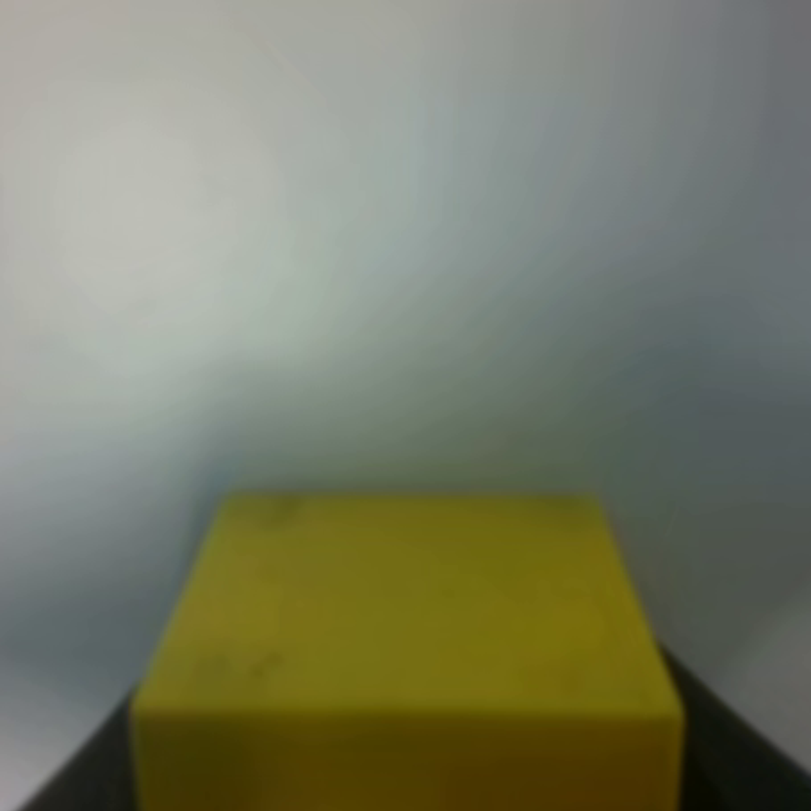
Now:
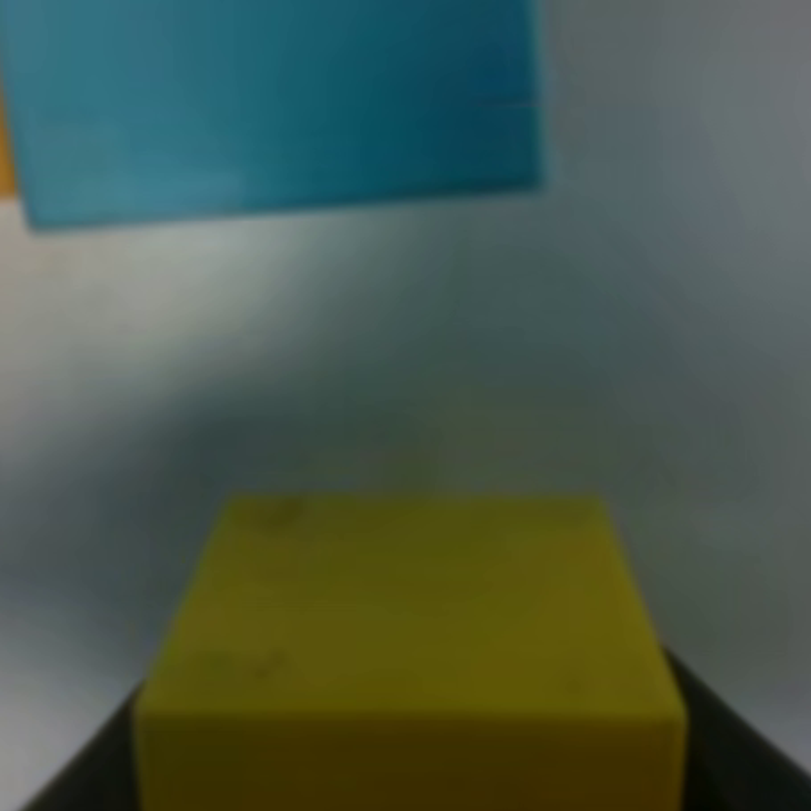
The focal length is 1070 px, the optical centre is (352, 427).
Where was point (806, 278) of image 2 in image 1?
out of view
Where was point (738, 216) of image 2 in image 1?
out of view
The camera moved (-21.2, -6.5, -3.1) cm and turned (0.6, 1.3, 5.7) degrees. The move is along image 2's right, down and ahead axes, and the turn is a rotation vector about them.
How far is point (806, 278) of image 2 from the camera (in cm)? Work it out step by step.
Same point in image 1: out of view, so can't triangulate
Depth by eye ≈ 10.4 cm
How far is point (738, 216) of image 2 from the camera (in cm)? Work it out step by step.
Same point in image 1: out of view, so can't triangulate
Depth by eye ≈ 10.3 cm
